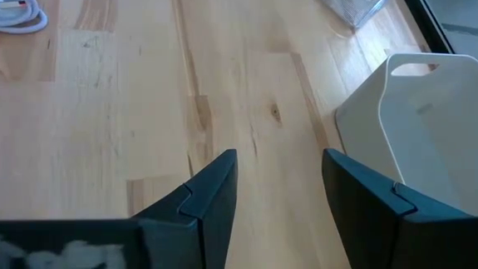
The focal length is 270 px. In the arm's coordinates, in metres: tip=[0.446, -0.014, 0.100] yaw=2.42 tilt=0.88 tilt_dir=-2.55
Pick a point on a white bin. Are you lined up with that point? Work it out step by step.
White bin: pixel (431, 128)
Going straight down, the gripper lands at: (231, 208)
Error right in the picture ≈ 0.225 m
Error up in the picture ≈ 0.098 m
Picture right, in the arm's axes = (cos(yaw), sin(yaw)) = (cos(2.42), sin(2.42)) = (-0.751, 0.661)
Picture up, in the arm's axes = (-sin(yaw), cos(yaw)) = (-0.661, -0.751)
Move = error right × picture right + error up × picture up = 0.225 × (-0.751, 0.661) + 0.098 × (-0.661, -0.751) = (-0.234, 0.075) m
Target = tip + move = (0.446, -0.014) + (-0.234, 0.075) = (0.212, 0.061) m
Length of the move = √((-0.234)² + 0.075²) = 0.246 m
Lined up (within 0.02 m)? 0.246 ≥ 0.02, so no
